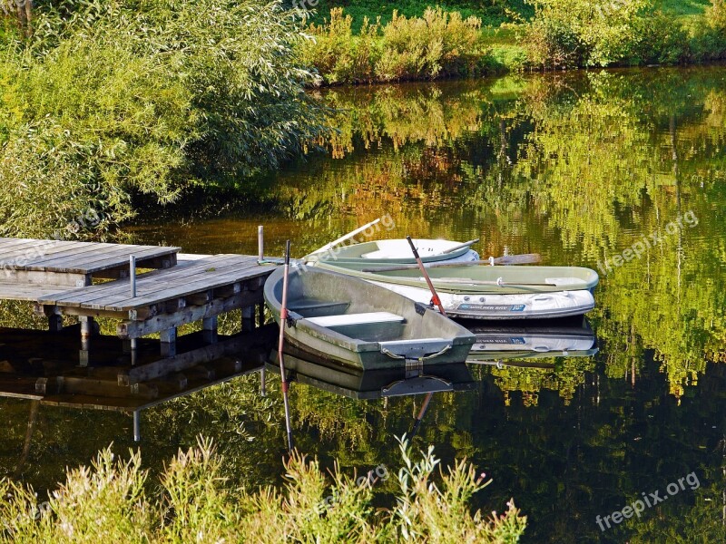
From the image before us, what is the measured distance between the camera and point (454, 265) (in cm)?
1476

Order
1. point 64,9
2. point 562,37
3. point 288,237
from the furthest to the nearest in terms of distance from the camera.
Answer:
point 562,37
point 64,9
point 288,237

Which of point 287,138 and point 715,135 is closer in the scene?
point 287,138

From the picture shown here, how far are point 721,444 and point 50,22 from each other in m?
16.0

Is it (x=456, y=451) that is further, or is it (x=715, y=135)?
(x=715, y=135)

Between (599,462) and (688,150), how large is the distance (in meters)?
19.5

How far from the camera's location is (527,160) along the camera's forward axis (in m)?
27.0

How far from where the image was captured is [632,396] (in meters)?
11.5

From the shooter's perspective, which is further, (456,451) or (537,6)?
(537,6)

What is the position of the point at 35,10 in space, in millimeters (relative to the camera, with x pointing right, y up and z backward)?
(-6475, 5182, -21781)

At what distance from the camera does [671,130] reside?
31.3 m

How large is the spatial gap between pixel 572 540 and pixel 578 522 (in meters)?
0.34

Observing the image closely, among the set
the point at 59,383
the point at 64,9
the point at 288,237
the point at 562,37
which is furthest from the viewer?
the point at 562,37

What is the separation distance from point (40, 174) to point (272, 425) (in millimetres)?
7821

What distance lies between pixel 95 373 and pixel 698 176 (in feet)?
53.3

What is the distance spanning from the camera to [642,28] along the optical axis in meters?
50.2

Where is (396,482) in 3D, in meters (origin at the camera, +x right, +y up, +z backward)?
(0.28, -1.77, -9.23)

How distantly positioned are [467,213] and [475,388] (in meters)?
9.39

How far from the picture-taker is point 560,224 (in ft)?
64.4

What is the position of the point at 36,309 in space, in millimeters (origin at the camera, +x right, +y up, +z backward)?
(-3696, -427, -12469)

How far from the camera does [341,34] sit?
4356cm

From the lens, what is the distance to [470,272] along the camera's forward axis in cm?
1460

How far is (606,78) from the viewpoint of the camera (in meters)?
46.9
